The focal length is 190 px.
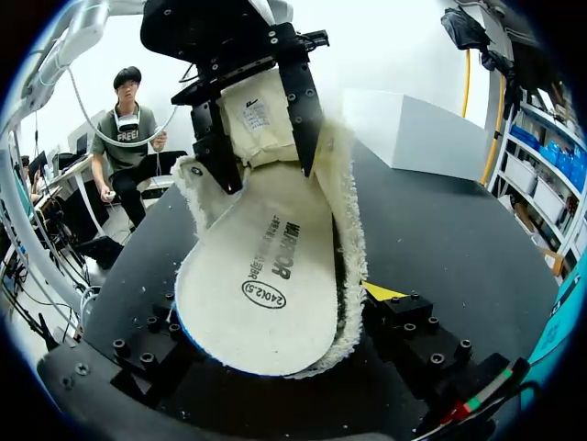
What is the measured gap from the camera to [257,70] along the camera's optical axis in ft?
0.373

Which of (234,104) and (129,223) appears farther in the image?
(129,223)

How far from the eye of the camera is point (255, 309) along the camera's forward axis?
0.079m

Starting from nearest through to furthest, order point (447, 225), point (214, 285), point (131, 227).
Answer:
point (214, 285) → point (447, 225) → point (131, 227)

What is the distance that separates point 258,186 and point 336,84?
1.432m

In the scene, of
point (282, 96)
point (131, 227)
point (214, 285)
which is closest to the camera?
point (214, 285)

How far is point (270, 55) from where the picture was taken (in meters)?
0.098

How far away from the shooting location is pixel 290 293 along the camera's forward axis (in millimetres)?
90

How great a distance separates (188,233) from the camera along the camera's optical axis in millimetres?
173

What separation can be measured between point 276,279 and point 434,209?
242 millimetres

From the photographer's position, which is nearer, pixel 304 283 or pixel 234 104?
pixel 304 283

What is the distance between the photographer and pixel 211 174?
137 mm

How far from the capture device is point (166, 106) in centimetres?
109.0

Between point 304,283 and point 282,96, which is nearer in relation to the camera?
point 304,283

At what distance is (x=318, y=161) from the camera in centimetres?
12.4

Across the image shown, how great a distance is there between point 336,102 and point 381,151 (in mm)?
1162

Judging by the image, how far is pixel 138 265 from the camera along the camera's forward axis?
135mm

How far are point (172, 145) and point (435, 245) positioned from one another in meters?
1.807

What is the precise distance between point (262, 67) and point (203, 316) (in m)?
0.160

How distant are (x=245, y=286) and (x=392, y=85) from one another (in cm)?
168.4

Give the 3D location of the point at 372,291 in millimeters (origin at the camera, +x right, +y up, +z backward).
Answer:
(39, -37, -87)

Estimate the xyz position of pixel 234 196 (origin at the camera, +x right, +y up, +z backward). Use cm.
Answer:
(-4.7, 1.7, -14.5)

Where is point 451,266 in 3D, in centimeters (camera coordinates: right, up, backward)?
(15.4, -4.7, -14.0)
